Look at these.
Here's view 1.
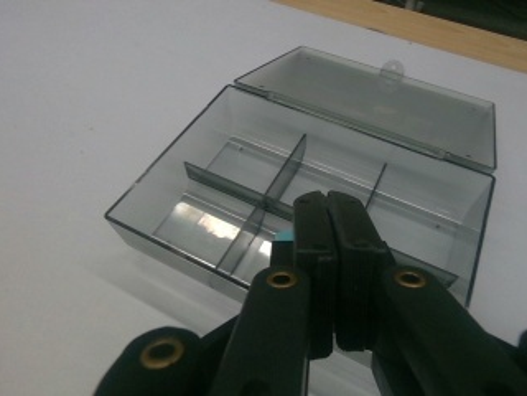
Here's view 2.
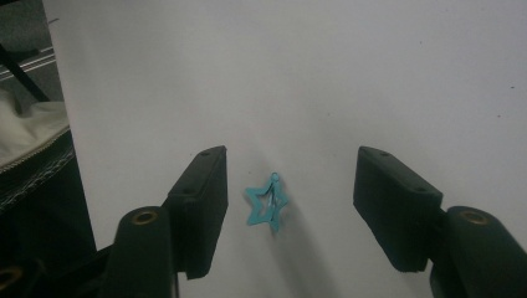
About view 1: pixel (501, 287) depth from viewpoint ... 20.6 cm
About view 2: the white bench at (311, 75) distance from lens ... 17.8 cm
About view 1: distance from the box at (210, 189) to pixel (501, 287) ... 19.4 cm
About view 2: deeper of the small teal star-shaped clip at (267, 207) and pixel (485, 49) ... Pixel (485, 49)
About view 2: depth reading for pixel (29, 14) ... 121.8 cm
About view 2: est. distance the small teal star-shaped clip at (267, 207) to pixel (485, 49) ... 18.1 cm
